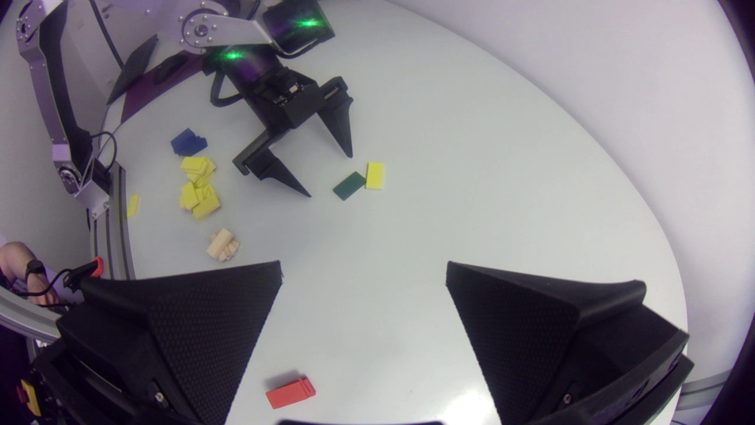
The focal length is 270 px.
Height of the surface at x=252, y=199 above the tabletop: 0 mm
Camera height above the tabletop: 304 mm
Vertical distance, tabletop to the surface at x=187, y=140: 34 mm
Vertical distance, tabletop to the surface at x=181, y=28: 240 mm
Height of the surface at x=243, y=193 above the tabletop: 0 mm
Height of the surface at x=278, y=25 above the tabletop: 214 mm
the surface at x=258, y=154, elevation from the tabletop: 96 mm
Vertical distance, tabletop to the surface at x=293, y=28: 208 mm
